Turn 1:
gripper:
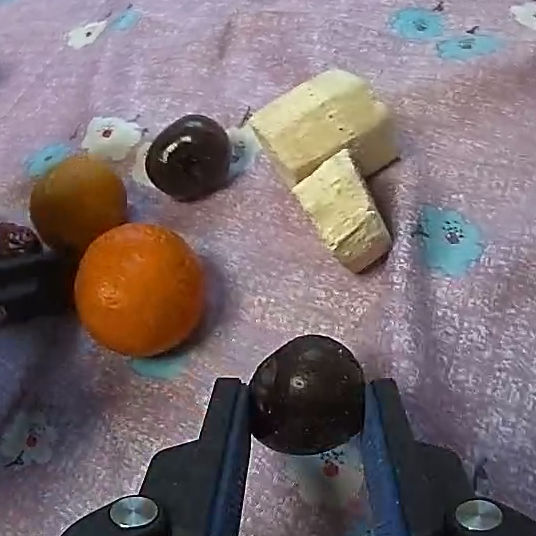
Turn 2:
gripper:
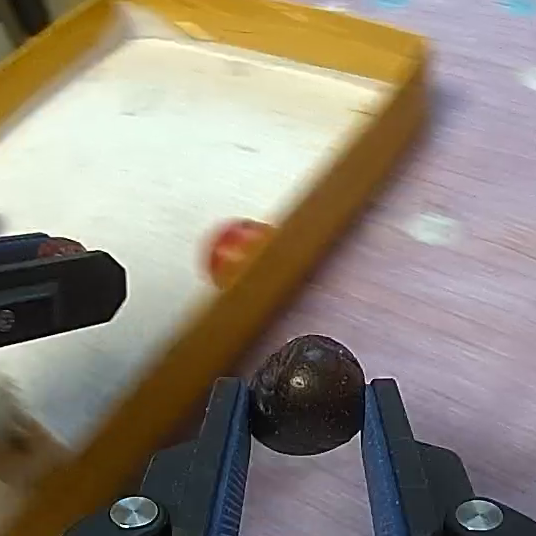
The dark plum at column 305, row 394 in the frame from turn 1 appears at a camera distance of 112 mm.
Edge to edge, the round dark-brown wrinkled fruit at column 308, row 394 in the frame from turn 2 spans 22 mm.
